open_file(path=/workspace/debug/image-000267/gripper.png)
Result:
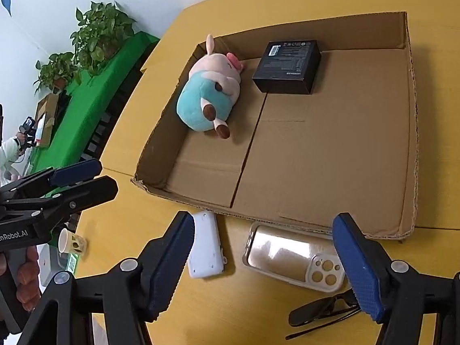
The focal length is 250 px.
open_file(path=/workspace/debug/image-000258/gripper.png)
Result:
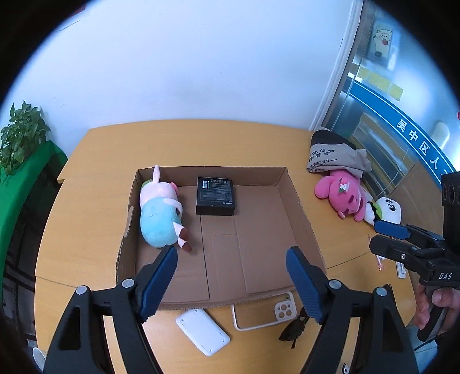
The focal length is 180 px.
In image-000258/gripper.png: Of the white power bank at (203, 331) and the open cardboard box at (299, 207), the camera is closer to the white power bank.
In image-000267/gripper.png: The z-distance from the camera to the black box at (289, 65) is 403 millimeters.
